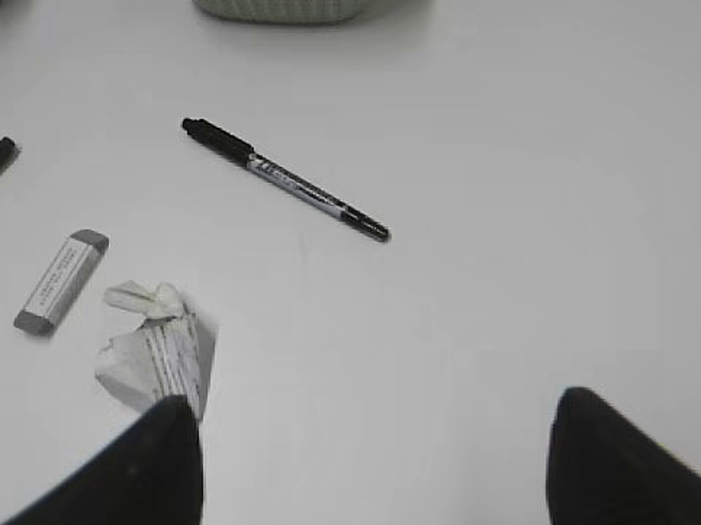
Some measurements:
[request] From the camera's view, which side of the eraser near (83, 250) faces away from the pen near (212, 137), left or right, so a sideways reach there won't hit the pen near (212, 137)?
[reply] left
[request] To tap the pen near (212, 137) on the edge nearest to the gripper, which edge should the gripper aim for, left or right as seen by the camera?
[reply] right
